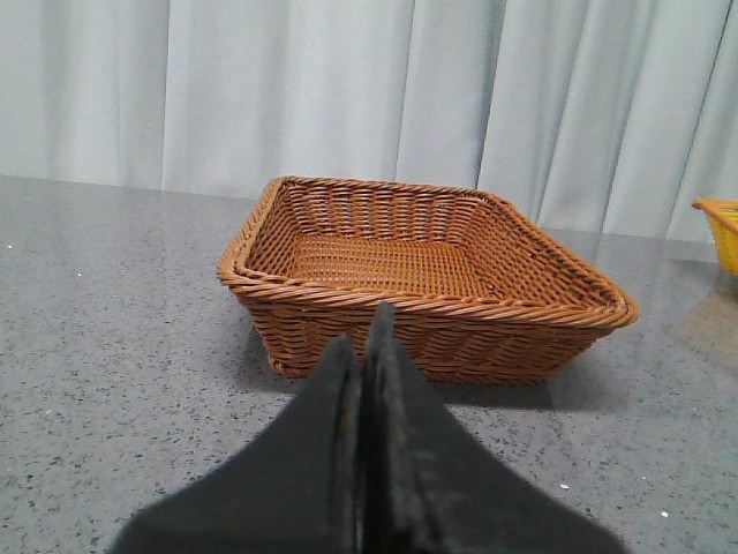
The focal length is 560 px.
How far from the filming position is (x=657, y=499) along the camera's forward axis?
10.55 inches

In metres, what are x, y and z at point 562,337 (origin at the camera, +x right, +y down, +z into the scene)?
(0.106, 0.048, 0.313)

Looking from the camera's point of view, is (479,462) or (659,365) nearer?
(479,462)

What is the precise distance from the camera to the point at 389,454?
0.080m

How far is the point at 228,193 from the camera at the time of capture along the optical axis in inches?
31.02

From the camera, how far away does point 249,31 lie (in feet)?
2.355

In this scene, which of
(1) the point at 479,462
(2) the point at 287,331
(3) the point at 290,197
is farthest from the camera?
(3) the point at 290,197

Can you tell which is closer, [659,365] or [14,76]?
[659,365]

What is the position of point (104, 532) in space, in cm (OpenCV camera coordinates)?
(-10.1, 10.7, 21.6)

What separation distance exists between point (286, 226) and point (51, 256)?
0.205 m

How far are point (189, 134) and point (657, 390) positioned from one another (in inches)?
24.66

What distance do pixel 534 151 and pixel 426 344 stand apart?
0.531m

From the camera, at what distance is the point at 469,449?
7.7 centimetres

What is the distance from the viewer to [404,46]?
28.62 inches

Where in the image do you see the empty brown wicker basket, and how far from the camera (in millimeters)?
(428, 336), 314 millimeters

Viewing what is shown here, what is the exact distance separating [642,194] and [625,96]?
13.8 centimetres

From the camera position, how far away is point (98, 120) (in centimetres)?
75.1

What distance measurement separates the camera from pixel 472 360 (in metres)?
0.332
